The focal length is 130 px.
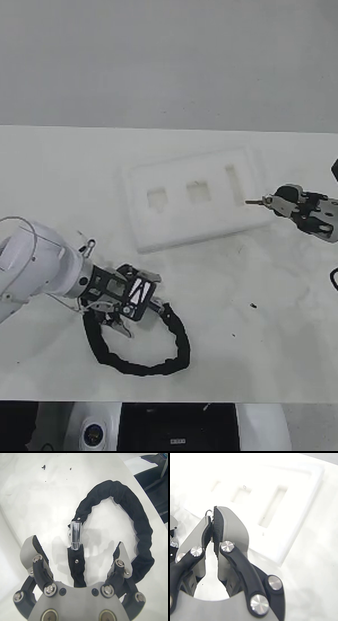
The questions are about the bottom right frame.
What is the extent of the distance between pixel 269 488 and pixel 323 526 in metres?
0.129

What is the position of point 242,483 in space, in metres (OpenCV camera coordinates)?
(-0.027, -0.134, 0.312)

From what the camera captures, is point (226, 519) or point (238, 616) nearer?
point (238, 616)

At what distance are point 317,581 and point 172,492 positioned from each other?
20.90 inches

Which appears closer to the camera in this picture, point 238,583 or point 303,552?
point 238,583

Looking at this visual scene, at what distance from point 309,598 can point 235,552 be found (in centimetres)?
22.0

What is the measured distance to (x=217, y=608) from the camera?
0.196 feet

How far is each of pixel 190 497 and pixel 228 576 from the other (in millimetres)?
333

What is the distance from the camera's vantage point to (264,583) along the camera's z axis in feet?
0.261

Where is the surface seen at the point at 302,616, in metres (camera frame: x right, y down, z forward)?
(0.079, 0.132, 0.254)

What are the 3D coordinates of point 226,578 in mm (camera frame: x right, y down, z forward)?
(-21, 31, 96)

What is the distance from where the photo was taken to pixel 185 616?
5.2 cm

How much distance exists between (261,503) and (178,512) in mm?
303

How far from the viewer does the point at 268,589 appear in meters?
0.076

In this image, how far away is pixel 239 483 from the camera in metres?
0.315

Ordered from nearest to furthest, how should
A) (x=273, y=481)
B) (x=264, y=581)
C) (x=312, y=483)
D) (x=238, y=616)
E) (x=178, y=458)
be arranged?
(x=238, y=616) → (x=264, y=581) → (x=312, y=483) → (x=273, y=481) → (x=178, y=458)

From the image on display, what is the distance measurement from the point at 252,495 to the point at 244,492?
0.028 meters

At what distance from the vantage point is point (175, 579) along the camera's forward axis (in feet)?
0.203

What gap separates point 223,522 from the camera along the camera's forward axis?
0.101 metres

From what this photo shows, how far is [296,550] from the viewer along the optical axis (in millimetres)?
278

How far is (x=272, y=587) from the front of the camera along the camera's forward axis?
78 millimetres

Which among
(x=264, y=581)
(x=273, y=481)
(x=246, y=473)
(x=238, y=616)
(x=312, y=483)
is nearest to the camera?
(x=238, y=616)

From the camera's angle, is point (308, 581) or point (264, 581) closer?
point (264, 581)
